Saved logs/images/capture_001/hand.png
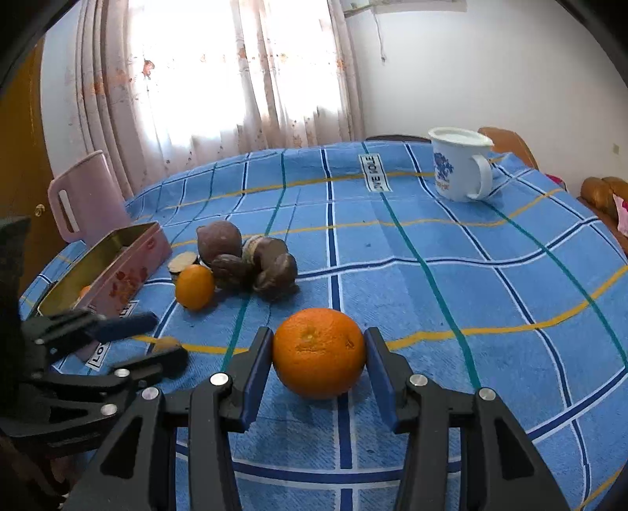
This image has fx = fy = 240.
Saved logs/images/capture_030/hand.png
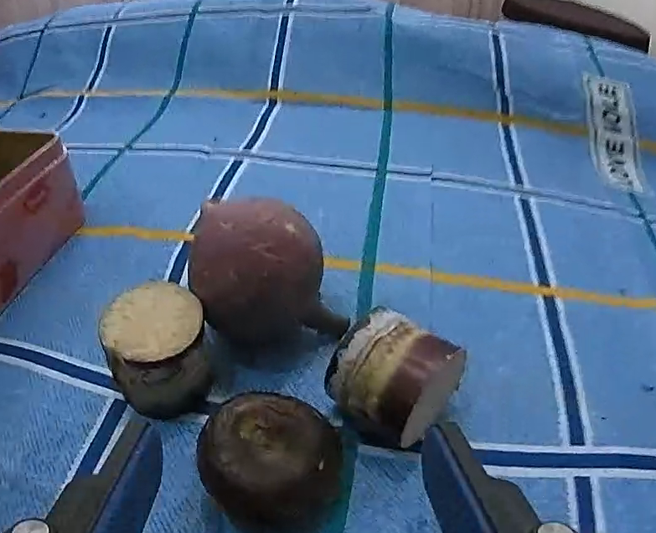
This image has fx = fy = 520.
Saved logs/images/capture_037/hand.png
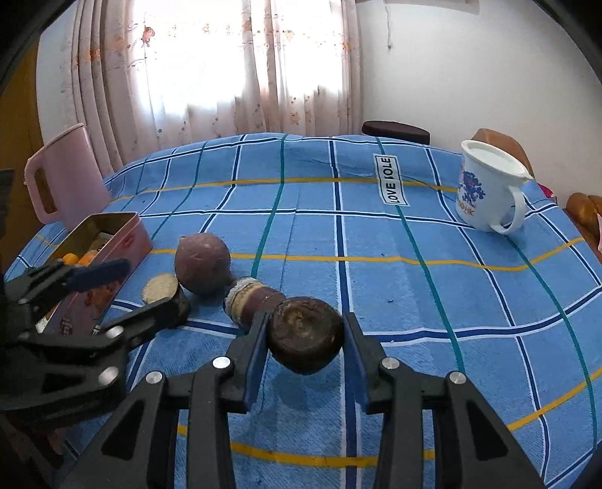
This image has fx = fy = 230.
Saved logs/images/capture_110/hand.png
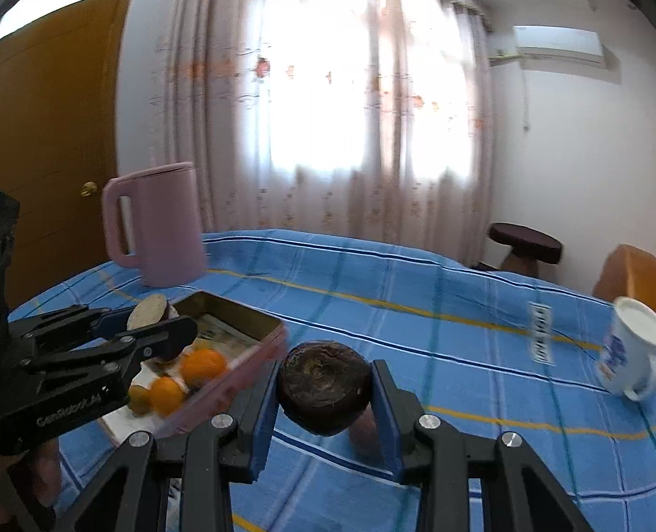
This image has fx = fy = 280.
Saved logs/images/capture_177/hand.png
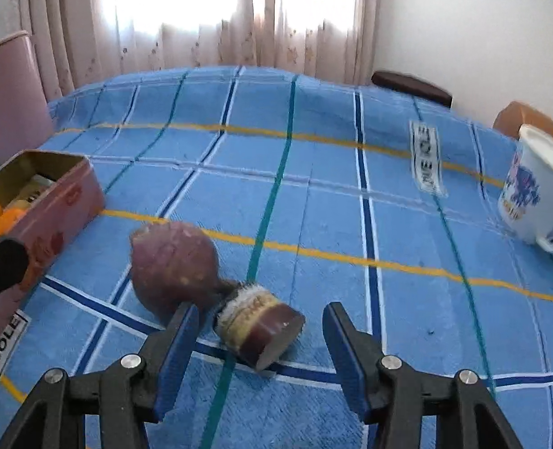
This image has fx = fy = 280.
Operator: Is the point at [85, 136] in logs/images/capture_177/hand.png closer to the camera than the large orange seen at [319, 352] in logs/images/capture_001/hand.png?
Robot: no
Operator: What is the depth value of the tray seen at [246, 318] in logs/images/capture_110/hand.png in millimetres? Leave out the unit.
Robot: 307
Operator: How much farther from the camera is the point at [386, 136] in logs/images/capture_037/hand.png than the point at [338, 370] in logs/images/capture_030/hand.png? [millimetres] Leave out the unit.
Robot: 1460
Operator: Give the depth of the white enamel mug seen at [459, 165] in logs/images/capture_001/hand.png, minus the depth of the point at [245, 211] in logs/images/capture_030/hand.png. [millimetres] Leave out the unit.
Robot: 97
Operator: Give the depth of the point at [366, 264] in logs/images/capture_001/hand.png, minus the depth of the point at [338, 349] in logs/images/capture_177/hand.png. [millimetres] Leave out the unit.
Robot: 111
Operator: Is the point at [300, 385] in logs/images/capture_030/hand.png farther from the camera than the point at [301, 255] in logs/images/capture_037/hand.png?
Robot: no
